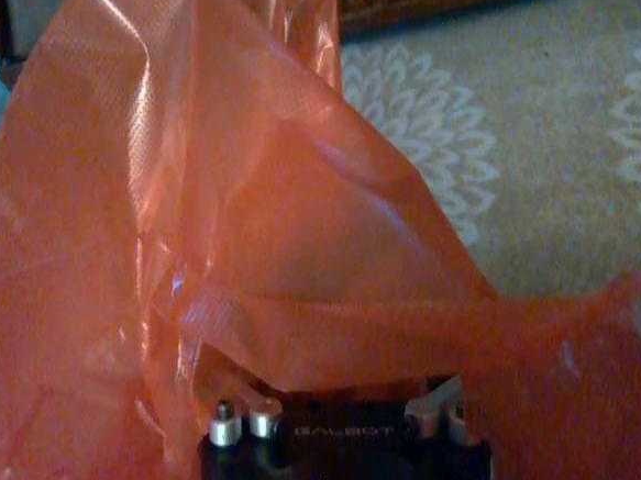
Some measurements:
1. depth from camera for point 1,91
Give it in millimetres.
707 mm
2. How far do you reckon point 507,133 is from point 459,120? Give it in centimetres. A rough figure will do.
7 cm
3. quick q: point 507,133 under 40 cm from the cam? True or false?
false
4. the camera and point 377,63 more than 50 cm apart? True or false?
true
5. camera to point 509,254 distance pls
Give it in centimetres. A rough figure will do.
48 cm
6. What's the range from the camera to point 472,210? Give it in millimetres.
516 mm
